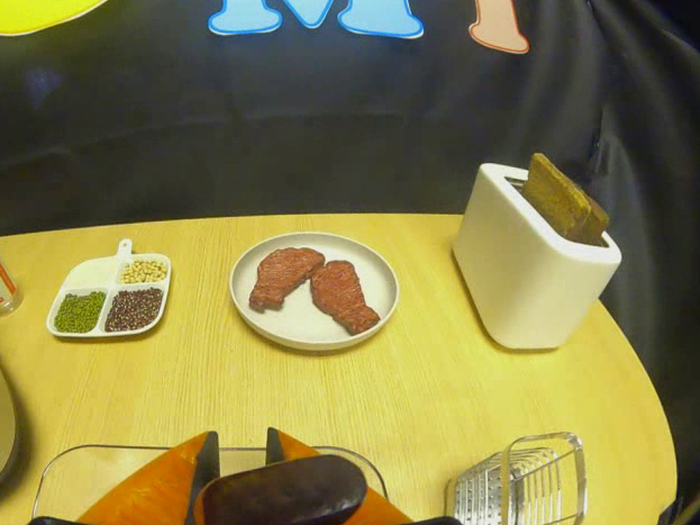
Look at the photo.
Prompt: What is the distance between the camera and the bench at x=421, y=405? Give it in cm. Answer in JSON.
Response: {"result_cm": 33.3}

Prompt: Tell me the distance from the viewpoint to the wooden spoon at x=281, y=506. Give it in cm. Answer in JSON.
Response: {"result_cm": 5.9}

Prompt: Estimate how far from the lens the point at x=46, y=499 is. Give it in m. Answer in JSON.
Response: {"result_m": 0.158}

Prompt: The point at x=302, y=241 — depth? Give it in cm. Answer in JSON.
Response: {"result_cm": 50.9}

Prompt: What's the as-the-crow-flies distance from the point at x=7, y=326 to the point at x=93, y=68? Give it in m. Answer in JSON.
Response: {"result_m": 0.475}

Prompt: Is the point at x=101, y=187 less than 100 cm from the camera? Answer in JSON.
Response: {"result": true}

